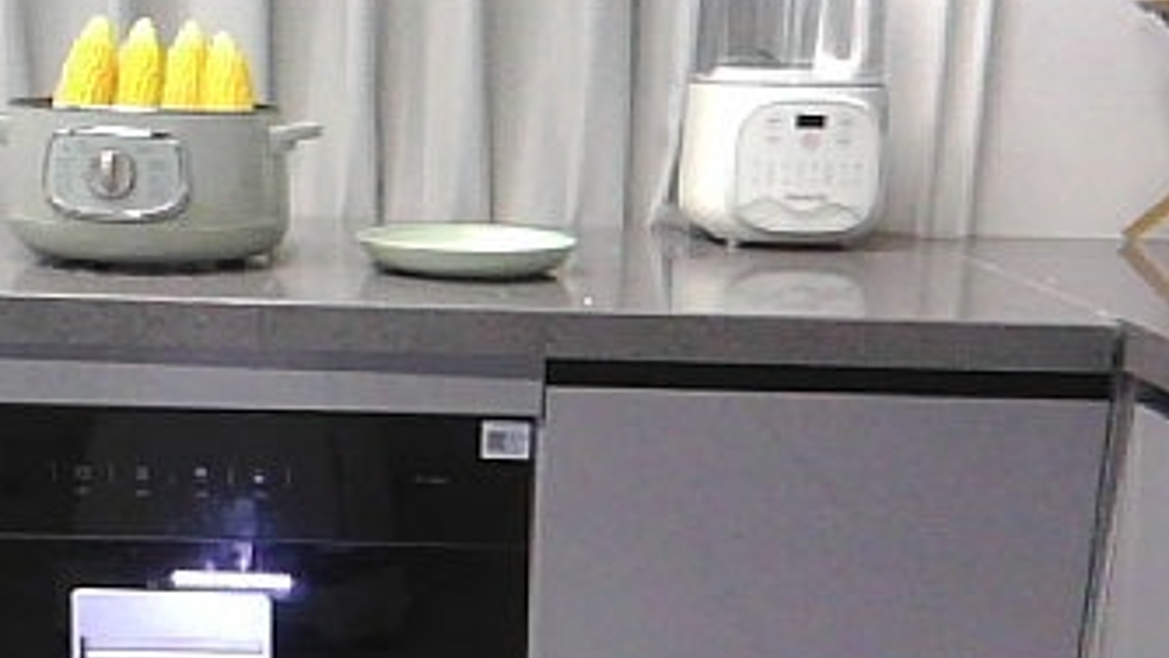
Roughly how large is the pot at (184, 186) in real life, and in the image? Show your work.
Real span ≈ 23.9 cm
Edges: (2, 178), (285, 191)
Span in pixels = √((285 − 2)² + (191 − 178)²) = 283 px
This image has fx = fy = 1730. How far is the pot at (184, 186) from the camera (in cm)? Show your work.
Distance = focal length × real span ÷ span in pixels = 1730 × 23.9 ÷ 283 = 146.1 cm
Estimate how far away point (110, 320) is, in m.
1.345
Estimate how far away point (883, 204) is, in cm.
197.1
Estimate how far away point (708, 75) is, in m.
1.832
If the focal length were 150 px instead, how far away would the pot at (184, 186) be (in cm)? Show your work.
Distance = focal length × real span ÷ span in pixels = 150 × 23.9 ÷ 283 = 12.7 cm
